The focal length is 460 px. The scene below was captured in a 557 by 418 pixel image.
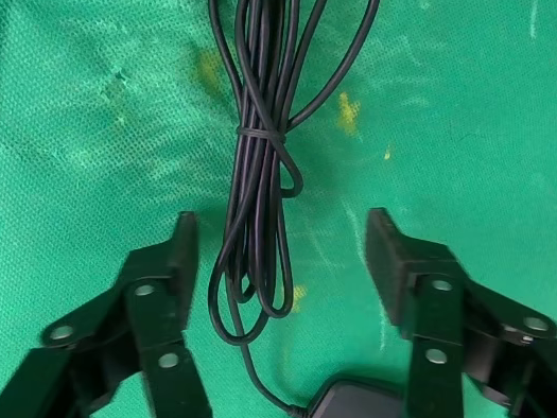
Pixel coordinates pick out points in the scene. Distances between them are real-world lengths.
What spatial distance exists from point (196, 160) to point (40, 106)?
50 millimetres

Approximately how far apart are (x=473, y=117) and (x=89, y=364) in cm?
17.6

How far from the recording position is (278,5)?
0.461 feet

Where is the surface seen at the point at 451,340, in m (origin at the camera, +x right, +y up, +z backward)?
(0.036, -0.027, -0.097)

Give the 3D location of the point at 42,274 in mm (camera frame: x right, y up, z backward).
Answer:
(-77, -21, -146)

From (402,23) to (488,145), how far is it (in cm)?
7.3

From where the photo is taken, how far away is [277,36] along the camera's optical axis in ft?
0.469

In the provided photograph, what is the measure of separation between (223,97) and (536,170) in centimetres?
16.2

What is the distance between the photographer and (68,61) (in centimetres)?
13.0

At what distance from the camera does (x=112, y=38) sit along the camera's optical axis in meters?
0.133

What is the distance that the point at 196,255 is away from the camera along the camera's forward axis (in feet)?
0.462

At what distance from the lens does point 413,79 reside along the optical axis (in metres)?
0.182

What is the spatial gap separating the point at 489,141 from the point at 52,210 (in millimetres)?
180

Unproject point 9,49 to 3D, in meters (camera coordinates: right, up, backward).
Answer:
(-0.074, 0.044, -0.123)

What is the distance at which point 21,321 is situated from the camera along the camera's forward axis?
14.8 centimetres

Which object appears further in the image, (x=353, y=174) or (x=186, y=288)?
(x=353, y=174)

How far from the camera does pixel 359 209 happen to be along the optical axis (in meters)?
0.192

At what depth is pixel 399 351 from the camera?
9.12 inches

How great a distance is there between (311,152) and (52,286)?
0.102m

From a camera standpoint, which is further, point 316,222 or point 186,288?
point 316,222
